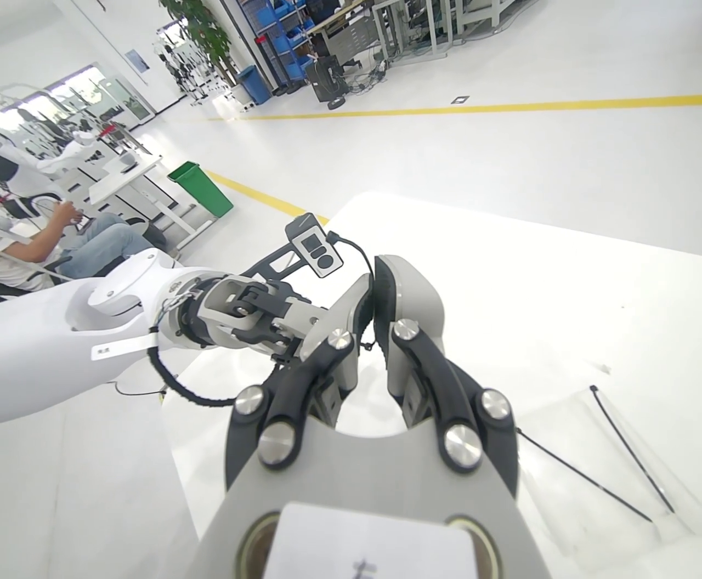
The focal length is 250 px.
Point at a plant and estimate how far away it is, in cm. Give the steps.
Position in the image: (203, 29)
Edge pixels: (195, 43), (218, 24)
Apparent size = sqrt((218 - 195)^2 + (43 - 24)^2) = 30 px
Physical size: about 49.7 cm
Depth = focal length * physical size / apparent size = 250 * 49.7 / 30 = 414.2 cm
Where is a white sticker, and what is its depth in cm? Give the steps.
Position in the image: (318, 541)
Edge pixels: (273, 540), (471, 540)
Apparent size = 471 - 273 = 198 px
Physical size: about 3.5 cm
Depth = focal length * physical size / apparent size = 250 * 3.5 / 198 = 4.4 cm
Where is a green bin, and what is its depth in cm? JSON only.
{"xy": [188, 175], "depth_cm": 213.7}
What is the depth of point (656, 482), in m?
0.197
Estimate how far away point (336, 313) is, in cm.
10.1
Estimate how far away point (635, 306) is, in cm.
27.5
